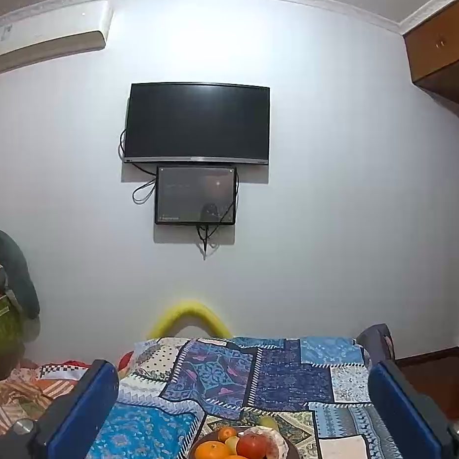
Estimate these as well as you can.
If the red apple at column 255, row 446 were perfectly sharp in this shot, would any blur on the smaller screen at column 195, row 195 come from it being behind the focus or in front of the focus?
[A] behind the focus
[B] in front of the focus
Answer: A
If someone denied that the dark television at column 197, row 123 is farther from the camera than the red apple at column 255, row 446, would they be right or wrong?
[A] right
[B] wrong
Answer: B
